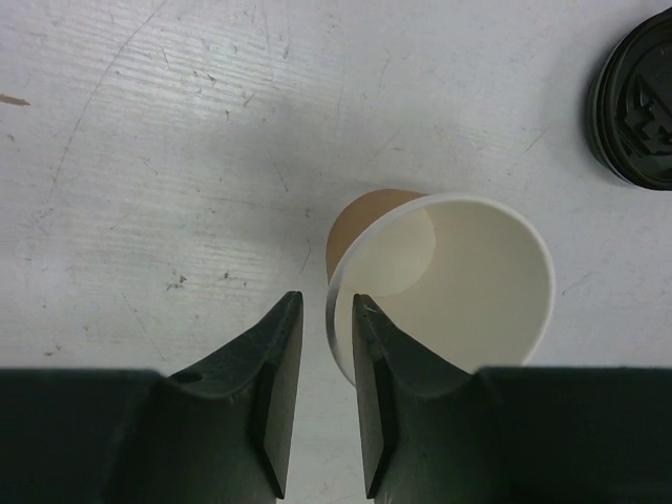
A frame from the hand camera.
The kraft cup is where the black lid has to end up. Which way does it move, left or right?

Left

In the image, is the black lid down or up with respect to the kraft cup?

Up

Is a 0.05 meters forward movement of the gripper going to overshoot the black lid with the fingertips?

No

